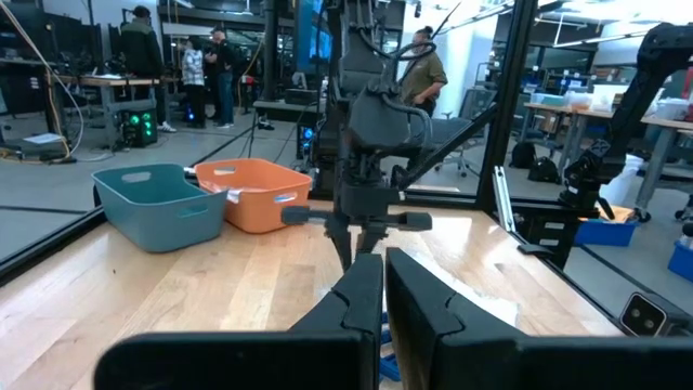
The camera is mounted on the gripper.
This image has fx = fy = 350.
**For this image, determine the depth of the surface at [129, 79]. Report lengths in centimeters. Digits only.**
353.8

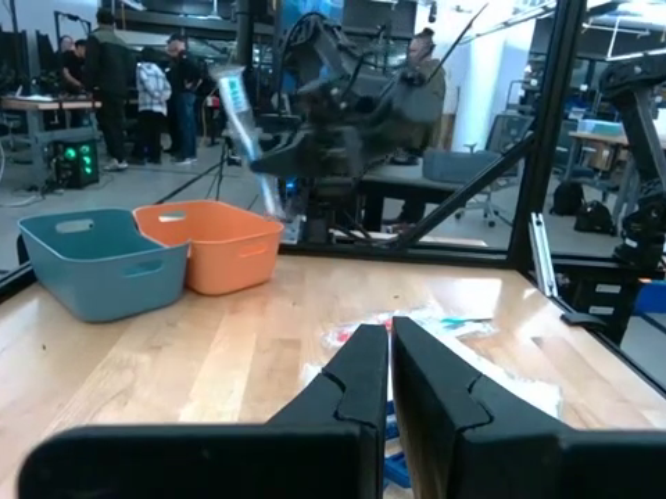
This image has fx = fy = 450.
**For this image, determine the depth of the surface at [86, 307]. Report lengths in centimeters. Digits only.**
48.2

